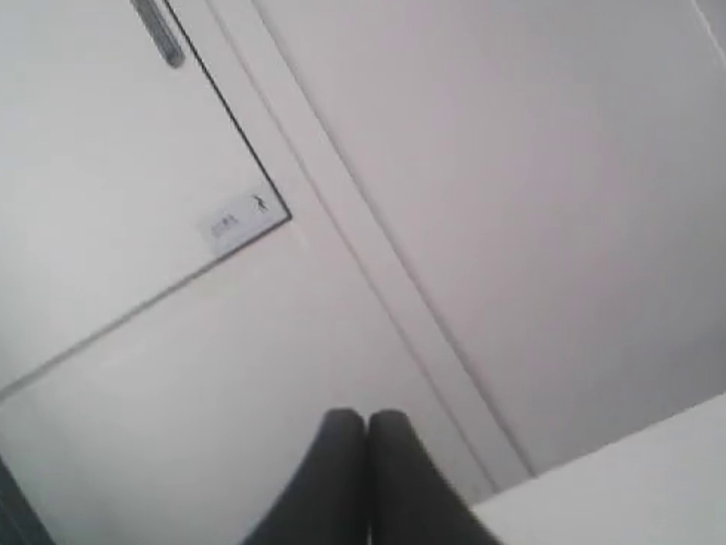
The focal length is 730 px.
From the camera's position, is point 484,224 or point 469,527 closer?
point 469,527

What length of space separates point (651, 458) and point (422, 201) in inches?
23.08

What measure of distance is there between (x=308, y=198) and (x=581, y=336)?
48.6cm

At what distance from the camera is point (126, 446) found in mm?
1342

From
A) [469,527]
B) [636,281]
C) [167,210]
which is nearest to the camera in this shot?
[469,527]

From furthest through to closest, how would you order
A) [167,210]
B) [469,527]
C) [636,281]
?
[167,210] > [636,281] > [469,527]

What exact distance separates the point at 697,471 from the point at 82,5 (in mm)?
1130

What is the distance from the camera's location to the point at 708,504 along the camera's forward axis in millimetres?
565

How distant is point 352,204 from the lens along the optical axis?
3.871 feet

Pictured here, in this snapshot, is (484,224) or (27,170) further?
(27,170)

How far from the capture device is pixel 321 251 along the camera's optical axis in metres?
1.205

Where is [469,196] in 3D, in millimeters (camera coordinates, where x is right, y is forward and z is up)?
(167, 1142, 118)

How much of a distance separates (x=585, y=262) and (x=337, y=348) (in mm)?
423

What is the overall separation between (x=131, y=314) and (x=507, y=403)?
66.5cm

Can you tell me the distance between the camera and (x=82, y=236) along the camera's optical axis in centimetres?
128.6

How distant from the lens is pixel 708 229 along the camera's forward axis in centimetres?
108.6

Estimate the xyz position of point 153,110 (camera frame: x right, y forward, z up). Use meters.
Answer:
(-0.350, 1.222, 0.271)

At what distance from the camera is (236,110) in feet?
3.901

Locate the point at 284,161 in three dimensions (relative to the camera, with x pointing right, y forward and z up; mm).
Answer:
(-128, 1189, 182)

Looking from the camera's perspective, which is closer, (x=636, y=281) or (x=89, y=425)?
(x=636, y=281)

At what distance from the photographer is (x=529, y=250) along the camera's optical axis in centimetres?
114.1

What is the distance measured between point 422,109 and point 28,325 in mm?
808

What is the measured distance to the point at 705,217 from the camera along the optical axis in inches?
42.64
